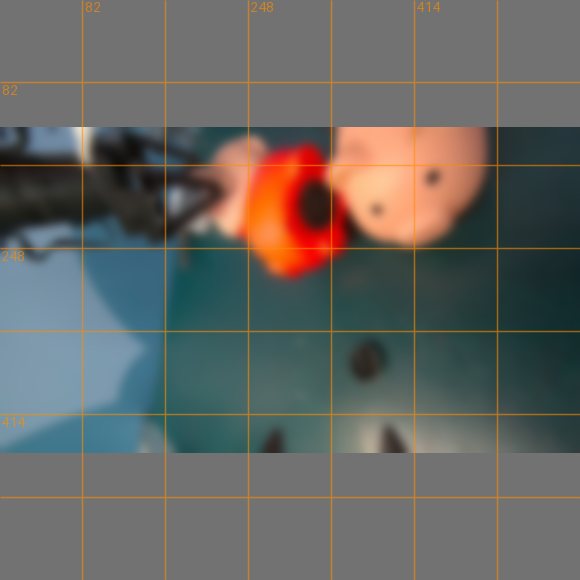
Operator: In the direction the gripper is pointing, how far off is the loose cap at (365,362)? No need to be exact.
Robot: The loose cap at (365,362): 133 millimeters.
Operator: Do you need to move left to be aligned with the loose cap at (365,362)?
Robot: no
